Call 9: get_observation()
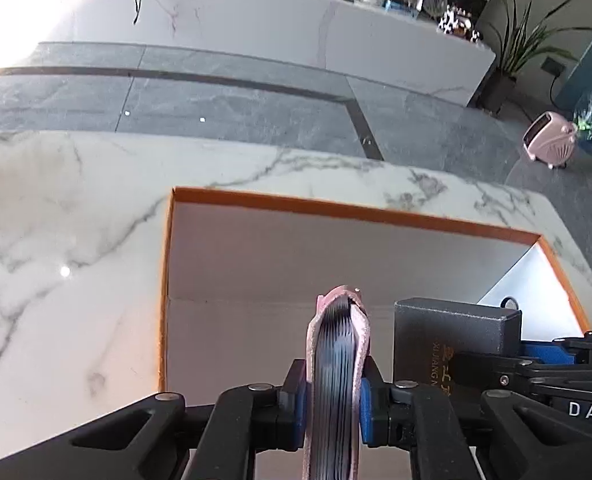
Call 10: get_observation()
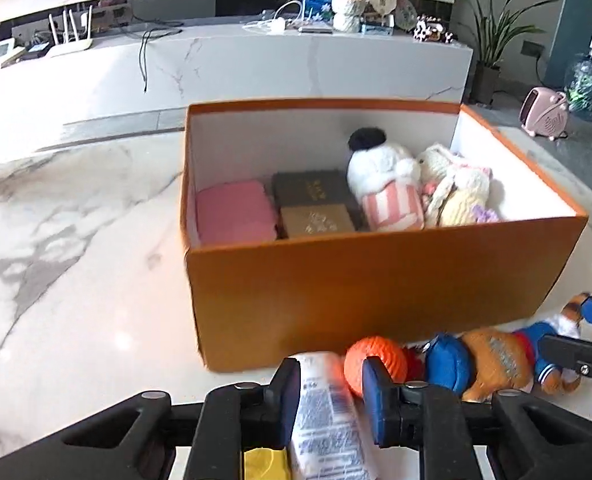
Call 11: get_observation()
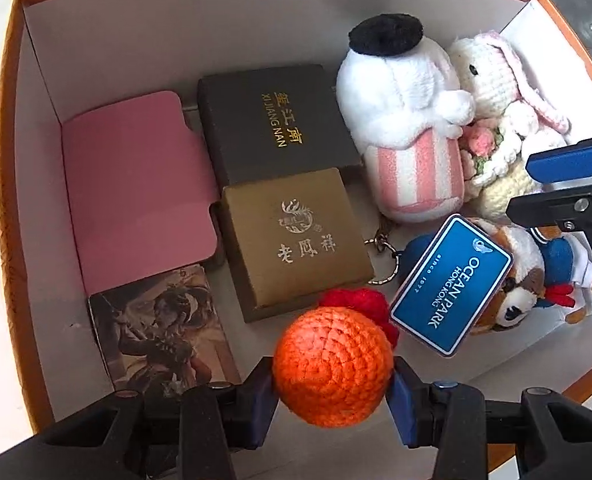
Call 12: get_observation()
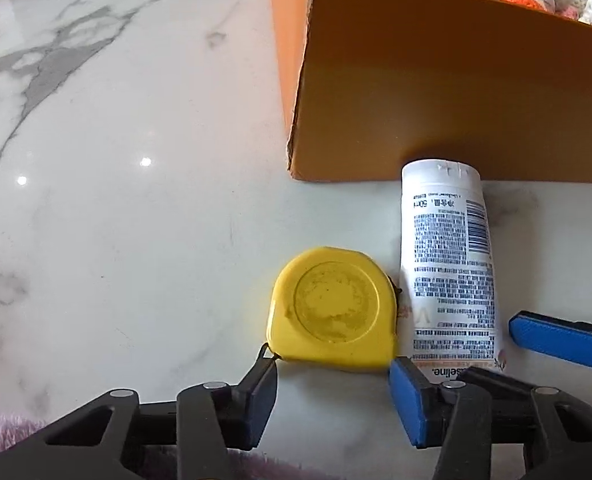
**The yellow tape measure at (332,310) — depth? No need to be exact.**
17 cm.

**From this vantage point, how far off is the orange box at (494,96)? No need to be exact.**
16 cm.

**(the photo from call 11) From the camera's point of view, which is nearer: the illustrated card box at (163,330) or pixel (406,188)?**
The illustrated card box at (163,330).

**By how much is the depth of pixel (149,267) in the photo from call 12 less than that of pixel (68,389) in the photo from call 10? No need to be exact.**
8 cm.

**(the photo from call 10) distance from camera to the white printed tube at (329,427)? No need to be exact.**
24 cm.

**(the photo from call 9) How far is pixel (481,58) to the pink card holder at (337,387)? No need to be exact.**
190 cm.

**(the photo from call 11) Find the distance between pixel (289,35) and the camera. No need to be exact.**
21 cm.

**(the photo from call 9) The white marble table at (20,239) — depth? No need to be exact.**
32 cm.

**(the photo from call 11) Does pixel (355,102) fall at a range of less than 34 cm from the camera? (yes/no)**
Yes.

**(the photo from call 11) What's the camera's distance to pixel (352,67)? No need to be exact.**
21 cm.

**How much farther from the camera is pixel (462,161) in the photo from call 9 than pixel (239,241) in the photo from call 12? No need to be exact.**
126 cm.

